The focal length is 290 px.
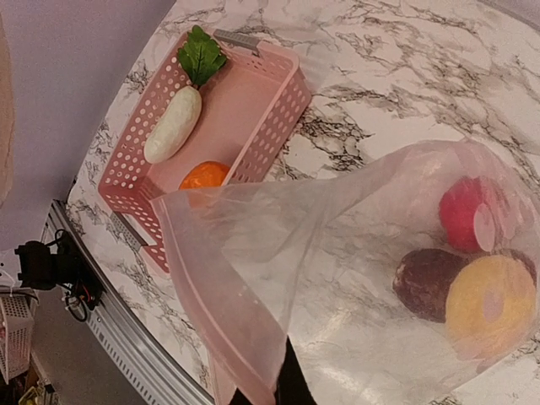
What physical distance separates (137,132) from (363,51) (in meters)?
0.344

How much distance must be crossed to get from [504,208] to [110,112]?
0.696 metres

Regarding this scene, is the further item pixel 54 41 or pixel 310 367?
pixel 54 41

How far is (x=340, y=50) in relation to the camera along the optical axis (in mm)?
351

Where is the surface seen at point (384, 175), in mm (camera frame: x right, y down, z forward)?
(137, -27, 310)

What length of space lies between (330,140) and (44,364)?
0.957m

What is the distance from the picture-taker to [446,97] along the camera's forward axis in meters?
0.286

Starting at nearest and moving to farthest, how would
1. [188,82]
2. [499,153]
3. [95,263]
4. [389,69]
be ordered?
1. [499,153]
2. [389,69]
3. [188,82]
4. [95,263]

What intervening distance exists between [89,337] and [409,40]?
780mm

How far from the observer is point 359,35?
342 mm

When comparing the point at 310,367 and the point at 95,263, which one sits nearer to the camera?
the point at 310,367

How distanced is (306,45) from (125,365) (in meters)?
0.622

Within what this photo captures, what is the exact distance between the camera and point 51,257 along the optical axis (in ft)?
1.492

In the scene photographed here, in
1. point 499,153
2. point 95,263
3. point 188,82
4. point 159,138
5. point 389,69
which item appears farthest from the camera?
point 95,263

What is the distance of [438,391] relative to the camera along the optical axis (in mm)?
246

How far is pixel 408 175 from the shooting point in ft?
0.984

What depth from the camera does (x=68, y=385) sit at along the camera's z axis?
20.92 inches

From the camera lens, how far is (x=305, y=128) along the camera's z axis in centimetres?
35.8

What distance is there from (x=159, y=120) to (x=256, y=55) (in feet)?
0.567

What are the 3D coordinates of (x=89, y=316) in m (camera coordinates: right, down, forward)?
(-0.361, 0.244, 0.500)

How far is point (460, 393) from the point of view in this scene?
0.231 metres

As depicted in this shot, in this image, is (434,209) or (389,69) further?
(389,69)

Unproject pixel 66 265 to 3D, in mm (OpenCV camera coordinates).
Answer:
(-393, 131, 481)
